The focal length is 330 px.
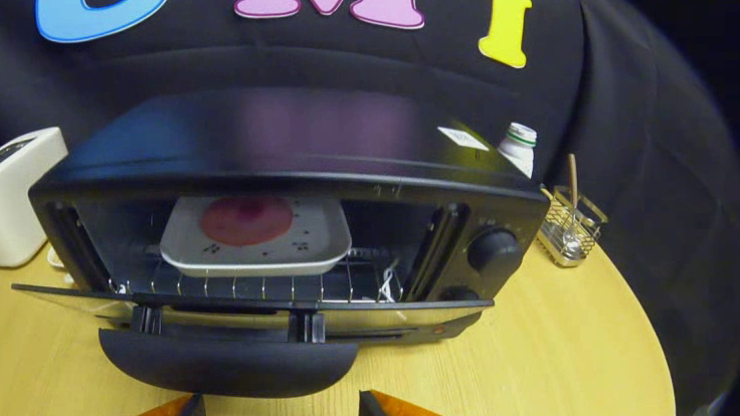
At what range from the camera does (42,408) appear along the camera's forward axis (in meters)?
0.111

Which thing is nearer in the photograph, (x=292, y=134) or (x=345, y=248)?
(x=292, y=134)

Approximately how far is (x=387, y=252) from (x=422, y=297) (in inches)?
3.11

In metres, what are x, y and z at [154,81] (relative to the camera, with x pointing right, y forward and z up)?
(-0.394, 0.512, 0.316)

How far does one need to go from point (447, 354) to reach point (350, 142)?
0.217m

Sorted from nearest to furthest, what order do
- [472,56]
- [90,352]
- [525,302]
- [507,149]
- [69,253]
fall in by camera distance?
[69,253] < [90,352] < [525,302] < [507,149] < [472,56]

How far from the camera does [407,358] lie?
0.250m

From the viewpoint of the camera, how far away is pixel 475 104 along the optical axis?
31.08 inches

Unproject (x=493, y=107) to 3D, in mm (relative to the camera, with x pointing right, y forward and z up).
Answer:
(343, 810, 318)

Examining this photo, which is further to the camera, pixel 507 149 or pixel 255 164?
pixel 507 149

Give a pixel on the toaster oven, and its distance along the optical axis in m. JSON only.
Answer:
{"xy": [285, 223], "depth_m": 0.271}

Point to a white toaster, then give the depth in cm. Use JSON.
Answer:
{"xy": [5, 193], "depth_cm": 21.5}

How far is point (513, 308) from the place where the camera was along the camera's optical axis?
0.328m

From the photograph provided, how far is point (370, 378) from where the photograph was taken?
0.738ft

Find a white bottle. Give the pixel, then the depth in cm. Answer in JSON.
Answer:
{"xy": [518, 147], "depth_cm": 42.4}

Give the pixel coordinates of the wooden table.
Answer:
(566, 374)

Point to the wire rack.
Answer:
(254, 285)

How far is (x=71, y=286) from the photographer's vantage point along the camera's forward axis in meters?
0.234

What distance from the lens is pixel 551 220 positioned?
50.0cm

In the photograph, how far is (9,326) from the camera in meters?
0.161

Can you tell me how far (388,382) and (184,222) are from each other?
22.8 centimetres

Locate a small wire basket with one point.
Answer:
(570, 228)

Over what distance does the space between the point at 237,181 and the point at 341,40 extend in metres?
0.606
